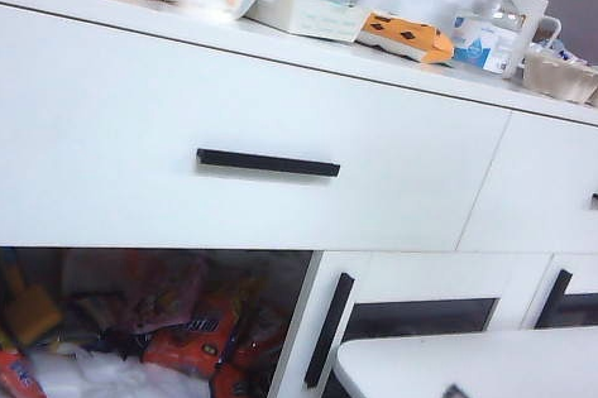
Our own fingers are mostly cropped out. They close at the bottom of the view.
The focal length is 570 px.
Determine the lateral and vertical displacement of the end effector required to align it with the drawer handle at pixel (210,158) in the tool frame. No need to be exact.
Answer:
It's 5 centimeters to the left and 16 centimeters down in the gripper's frame.
